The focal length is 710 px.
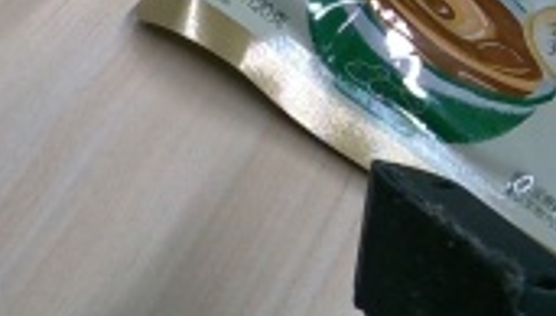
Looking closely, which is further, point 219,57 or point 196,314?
point 219,57

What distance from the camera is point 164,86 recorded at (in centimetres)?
16.7

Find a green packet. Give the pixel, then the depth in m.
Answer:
(440, 8), 0.186 m

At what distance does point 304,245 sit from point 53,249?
5.5 centimetres

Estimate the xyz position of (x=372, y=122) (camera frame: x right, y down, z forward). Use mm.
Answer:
(20, -8, 171)

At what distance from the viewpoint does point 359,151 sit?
170 millimetres

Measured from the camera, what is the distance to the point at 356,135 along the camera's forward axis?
17.0cm

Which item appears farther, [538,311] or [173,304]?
[173,304]

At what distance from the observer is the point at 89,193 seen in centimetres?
14.9

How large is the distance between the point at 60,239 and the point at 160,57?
53 mm

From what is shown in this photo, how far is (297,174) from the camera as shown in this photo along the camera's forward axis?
168 mm

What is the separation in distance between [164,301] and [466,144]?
7.9 cm

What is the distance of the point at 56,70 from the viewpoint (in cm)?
16.0

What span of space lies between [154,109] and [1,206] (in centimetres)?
4.3

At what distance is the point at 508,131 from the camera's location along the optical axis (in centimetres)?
18.0

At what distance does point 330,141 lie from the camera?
0.169 metres

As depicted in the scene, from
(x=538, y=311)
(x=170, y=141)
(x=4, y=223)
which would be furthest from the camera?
(x=170, y=141)

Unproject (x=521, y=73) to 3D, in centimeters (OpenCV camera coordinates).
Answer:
(5.7, -2.0, 18.8)
